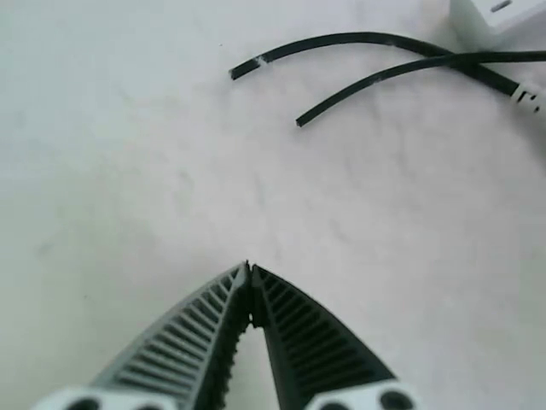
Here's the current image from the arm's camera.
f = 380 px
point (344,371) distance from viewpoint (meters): 0.085
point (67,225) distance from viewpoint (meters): 0.185
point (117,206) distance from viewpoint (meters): 0.181
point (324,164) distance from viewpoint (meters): 0.162
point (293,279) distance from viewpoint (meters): 0.153
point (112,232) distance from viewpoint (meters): 0.179
